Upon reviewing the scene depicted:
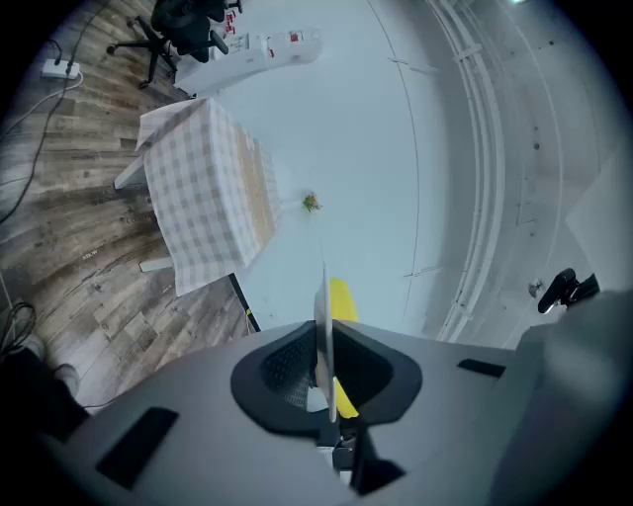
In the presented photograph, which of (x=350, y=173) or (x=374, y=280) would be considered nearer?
(x=350, y=173)

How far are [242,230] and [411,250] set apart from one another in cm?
173.5

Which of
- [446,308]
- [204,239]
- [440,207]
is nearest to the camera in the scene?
[204,239]

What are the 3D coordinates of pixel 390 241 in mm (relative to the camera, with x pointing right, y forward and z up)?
(757, 1527, 91)

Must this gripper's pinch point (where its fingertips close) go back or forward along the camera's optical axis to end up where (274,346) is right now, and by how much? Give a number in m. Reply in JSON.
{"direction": "back", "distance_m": 0.040}

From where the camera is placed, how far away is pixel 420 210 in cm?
142.9

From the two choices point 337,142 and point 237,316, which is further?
point 237,316

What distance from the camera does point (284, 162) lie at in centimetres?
118.6

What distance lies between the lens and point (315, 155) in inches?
46.57

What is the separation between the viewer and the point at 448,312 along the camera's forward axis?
1732mm

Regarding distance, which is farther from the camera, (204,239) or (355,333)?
(204,239)

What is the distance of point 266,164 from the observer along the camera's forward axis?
0.973 m

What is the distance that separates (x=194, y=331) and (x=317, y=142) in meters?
1.859

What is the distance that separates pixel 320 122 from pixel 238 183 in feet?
3.529

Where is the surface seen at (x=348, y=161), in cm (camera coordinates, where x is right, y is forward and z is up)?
(25.6, 121.7, 79.8)

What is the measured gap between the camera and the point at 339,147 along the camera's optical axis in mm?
1169

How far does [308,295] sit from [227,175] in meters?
1.481

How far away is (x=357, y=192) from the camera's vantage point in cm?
132.0

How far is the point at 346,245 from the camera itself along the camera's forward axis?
1.500 m

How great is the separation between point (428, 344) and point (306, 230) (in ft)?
4.556

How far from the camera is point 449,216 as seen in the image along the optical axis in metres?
1.488

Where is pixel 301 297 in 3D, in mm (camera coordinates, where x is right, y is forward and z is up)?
(-223, 1694, -564)

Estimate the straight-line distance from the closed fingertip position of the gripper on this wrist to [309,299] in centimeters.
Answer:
169.6

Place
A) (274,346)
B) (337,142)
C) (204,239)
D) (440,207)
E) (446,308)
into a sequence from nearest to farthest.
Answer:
(274,346) → (204,239) → (337,142) → (440,207) → (446,308)

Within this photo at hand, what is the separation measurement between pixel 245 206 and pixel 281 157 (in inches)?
33.98

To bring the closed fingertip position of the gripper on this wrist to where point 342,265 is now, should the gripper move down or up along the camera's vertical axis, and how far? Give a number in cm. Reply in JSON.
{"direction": "down", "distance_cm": 11.1}

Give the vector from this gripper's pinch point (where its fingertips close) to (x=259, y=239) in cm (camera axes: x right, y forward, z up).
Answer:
(-30.2, 58.3, 10.4)
